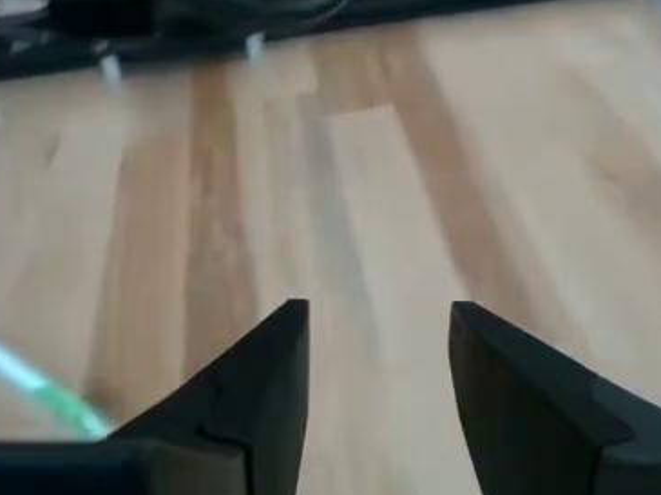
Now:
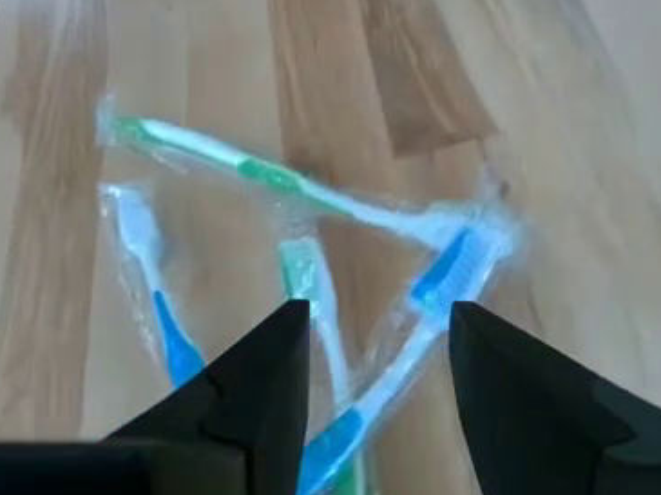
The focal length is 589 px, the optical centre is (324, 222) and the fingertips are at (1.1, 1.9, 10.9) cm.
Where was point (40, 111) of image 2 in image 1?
out of view
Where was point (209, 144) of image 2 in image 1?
[14, 363]
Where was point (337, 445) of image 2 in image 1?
out of view
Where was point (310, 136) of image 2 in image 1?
[111, 370]
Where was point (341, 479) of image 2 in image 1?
out of view
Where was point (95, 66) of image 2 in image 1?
out of view
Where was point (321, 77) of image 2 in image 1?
[137, 311]
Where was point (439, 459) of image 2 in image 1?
out of view
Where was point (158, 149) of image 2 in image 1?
out of view
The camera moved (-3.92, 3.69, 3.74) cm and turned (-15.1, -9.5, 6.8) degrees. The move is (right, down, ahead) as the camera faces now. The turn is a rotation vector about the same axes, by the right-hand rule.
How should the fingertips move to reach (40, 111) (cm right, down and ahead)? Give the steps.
Same point in image 1: out of view, so can't triangulate
Depth by eye ≈ 30.1 cm
Right of the camera = (x - centre x) · depth / focal length = (40 - 324) · 30.1 / 589 = -14.5 cm
Down from the camera = (y - centre y) · depth / focal length = (111 - 222) · 30.1 / 589 = -5.7 cm
Offset = (right, down, depth) - fingertips = (-14.5, -5.7, 30.1) - (1.1, 1.9, 10.9) = (-15.6, -7.6, 19.2) cm
Is that point where the fingertips would close? no
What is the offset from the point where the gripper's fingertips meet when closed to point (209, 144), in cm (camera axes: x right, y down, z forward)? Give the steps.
Same point in image 1: (14, 363)
Lens distortion: small
Without the rotation = (14, 363) rotated by (15.1, 9.5, -6.8) degrees = (145, 228)
Parallax in y = 228 - 144 = 84 px
Pixels from centre = 228 - 222 = 6 px
Depth = (focal length · move down - pixels from centre · move ahead) / parallax = (589 · 3.69 - 6 · 3.74) / 84 = (2173.41 - 22.44) / 84 = 2150.97 / 84 = 25.6 cm
Right of the camera = (x - centre x) · depth / focal length = (209 - 324) · 25.6 / 589 = -5.0 cm
Down from the camera = (y - centre y) · depth / focal length = (144 - 222) · 25.6 / 589 = -3.4 cm
Offset = (right, down, depth) - fingertips = (-5.0, -3.4, 25.6) - (1.1, 1.9, 10.9) = (-6.1, -5.3, 14.7) cm
Is that point where the fingertips would close? no
